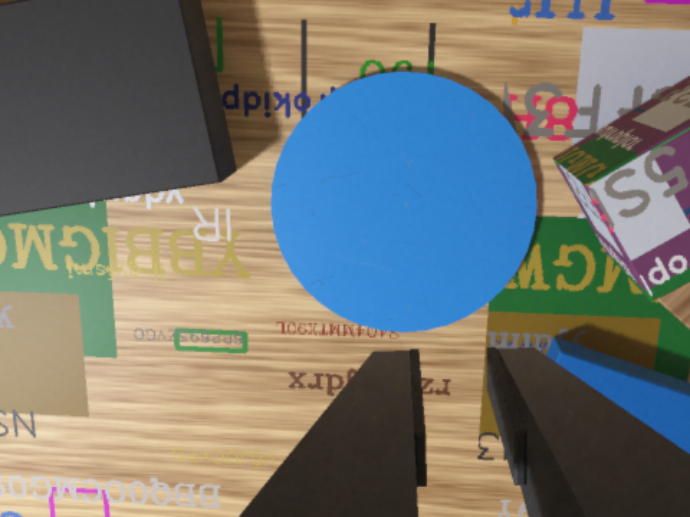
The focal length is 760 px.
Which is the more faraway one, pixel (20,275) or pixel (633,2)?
pixel (20,275)
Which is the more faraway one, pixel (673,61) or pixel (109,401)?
pixel (109,401)
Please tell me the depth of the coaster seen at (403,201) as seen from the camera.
11.4 inches
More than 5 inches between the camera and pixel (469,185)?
yes
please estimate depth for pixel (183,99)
10.4 inches
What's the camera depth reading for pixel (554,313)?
11.9 inches
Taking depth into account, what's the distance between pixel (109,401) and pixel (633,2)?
10.4 inches
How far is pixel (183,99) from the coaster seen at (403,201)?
3.5 inches
